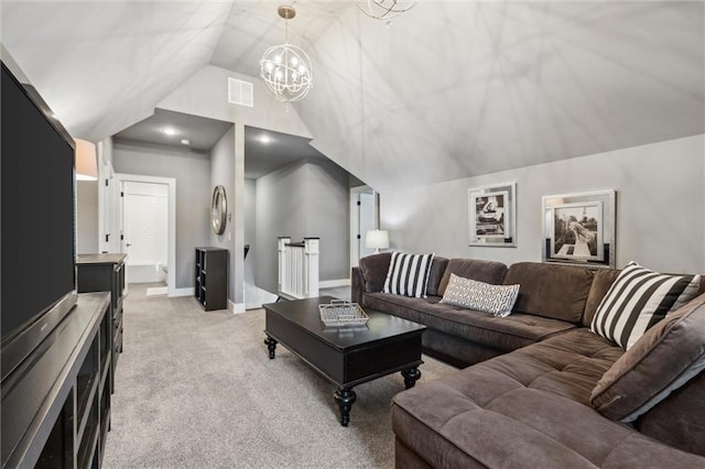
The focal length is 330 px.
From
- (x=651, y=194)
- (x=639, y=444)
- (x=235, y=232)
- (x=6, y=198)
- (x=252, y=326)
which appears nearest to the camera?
(x=6, y=198)

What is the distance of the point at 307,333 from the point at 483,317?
133cm

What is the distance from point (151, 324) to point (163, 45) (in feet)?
9.75

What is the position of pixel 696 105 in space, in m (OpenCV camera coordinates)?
(2.57, -0.97, 2.43)

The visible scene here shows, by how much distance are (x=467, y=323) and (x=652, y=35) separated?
7.55ft

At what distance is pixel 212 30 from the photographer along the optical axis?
3.29 metres

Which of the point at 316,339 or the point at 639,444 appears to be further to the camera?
the point at 316,339

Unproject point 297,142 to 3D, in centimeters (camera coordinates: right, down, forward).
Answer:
(-92, -155, 547)

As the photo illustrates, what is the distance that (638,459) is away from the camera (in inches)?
35.6

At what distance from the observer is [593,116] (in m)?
2.87

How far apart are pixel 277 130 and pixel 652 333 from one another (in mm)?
4761

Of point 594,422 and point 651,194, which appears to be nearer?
point 594,422

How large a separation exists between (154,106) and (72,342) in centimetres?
382

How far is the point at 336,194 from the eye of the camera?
6.64 m

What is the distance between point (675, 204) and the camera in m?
2.72

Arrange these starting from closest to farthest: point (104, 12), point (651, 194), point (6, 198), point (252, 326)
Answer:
point (6, 198) → point (104, 12) → point (651, 194) → point (252, 326)

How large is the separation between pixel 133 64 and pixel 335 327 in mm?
2648

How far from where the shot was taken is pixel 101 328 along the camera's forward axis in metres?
1.66

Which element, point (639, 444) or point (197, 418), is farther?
point (197, 418)

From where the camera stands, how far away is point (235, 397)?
2121 mm

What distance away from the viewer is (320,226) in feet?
21.0

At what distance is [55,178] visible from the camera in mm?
1232

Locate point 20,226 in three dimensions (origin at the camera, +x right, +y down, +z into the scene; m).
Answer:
(-0.88, -0.02, 0.86)
